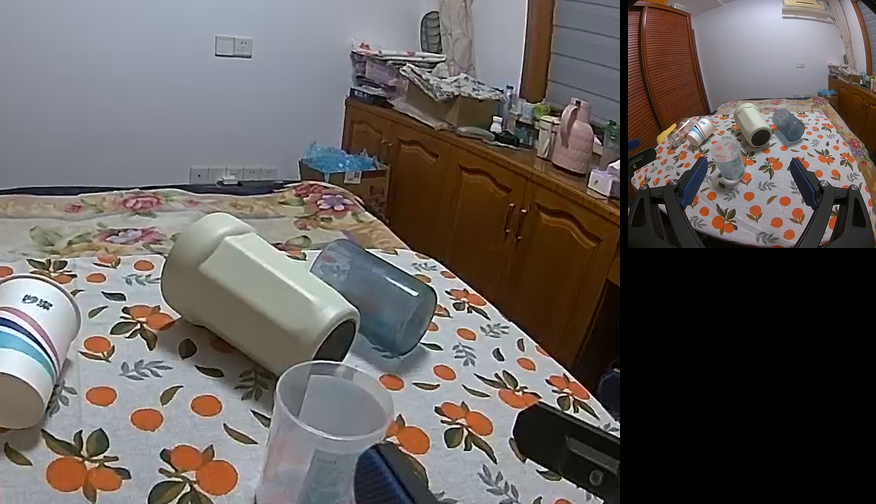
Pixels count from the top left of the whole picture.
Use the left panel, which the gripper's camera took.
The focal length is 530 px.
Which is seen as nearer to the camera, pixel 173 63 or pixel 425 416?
pixel 425 416

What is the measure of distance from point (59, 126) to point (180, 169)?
0.582 metres

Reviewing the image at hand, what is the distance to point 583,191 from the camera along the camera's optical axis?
1442 millimetres

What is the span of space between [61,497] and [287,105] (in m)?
2.324

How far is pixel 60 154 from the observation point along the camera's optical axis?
2.028 meters

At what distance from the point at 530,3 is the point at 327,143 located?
4.017 ft

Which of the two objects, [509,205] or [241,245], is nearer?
[241,245]

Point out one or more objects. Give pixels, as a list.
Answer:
- clear cup (317,451)

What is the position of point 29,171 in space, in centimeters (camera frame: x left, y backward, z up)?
(116.5, -199.1, 36.5)

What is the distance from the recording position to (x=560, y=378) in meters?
0.449

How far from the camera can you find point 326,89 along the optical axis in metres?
2.466

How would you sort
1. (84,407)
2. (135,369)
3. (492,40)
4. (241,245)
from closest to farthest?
(84,407) → (135,369) → (241,245) → (492,40)

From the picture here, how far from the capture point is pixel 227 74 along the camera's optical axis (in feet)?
7.299

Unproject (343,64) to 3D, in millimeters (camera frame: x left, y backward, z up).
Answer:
(-199, -2448, 897)

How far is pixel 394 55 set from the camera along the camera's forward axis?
7.043ft

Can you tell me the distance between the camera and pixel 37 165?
1.991m

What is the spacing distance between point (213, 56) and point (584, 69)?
5.130ft

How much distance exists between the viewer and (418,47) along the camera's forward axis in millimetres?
2577
